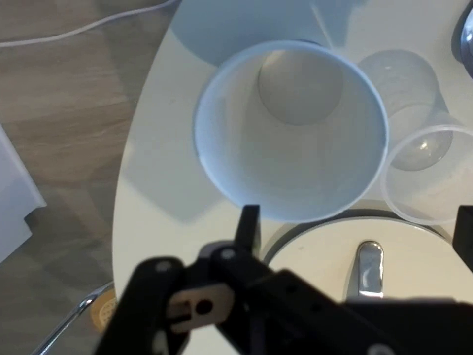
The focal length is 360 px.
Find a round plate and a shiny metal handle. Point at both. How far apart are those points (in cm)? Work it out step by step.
Round plate: pixel (426, 272), depth ≈ 33.3 cm
Shiny metal handle: pixel (370, 258), depth ≈ 31.7 cm
Gap across the image ≈ 5.8 cm
Depth gap = 33.3 − 31.7 = 1.6 cm
Total distance = √(gap across the image² + depth gap²) = √(5.8² + 1.6²) = 6.0 cm
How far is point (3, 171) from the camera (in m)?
1.246
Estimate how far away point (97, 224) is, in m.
1.450
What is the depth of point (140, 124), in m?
0.299
